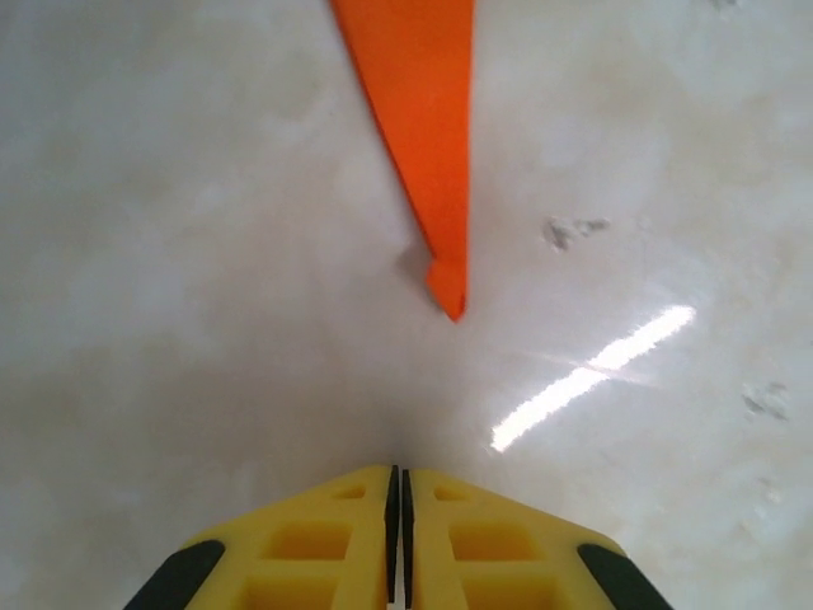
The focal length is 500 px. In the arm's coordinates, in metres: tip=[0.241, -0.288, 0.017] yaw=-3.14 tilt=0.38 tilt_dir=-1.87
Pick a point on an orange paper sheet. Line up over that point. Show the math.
Orange paper sheet: pixel (410, 45)
Going straight down, the gripper lands at: (400, 482)
Error right in the image ≈ 0.001 m
Error up in the image ≈ 0.081 m
Image right, in the arm's axes = (cos(yaw), sin(yaw)) = (cos(-3.14), sin(-3.14)) = (-1.000, -0.002)
Image up, in the arm's axes = (-sin(yaw), cos(yaw)) = (0.002, -1.000)
Move = error right × image right + error up × image up = 0.001 × (-1.000, -0.002) + 0.081 × (0.002, -1.000) = (-0.001, -0.081) m
New position = tip + move = (0.241, -0.288) + (-0.001, -0.081) = (0.240, -0.369) m
Distance to move = √((-0.001)² + (-0.081)²) = 0.081 m
Lined up to begin with (within 0.02 m)? 0.081 ≥ 0.02, so no
